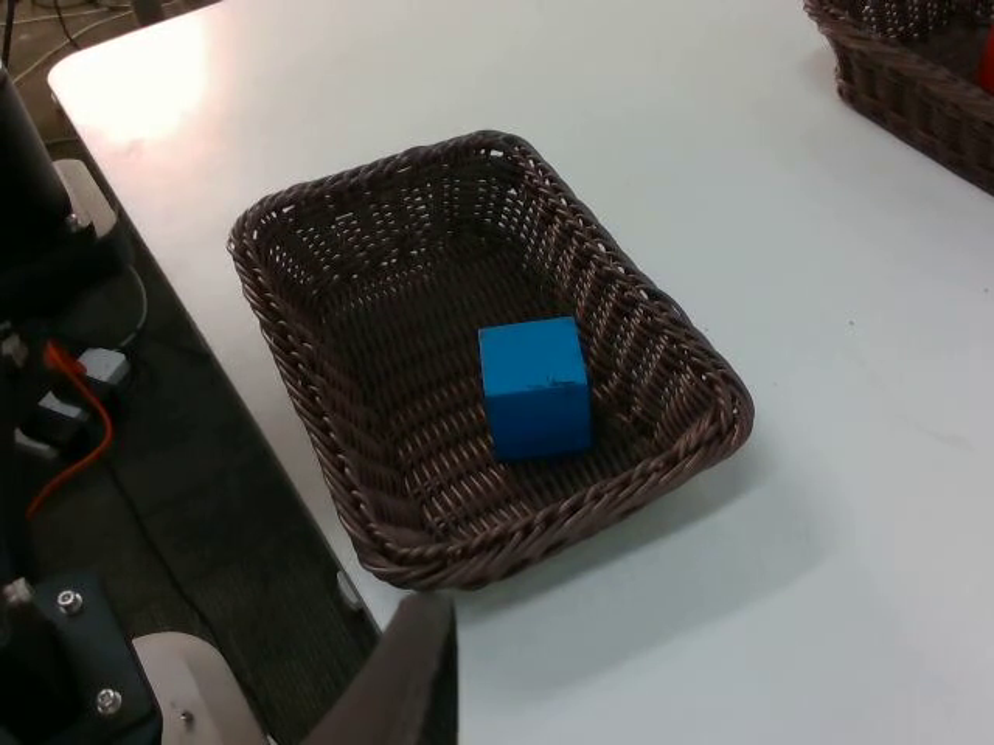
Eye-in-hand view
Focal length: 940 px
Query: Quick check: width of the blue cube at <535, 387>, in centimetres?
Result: 4.9 cm
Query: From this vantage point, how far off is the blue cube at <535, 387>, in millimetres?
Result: 449 mm
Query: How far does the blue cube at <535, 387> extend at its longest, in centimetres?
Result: 6.9 cm
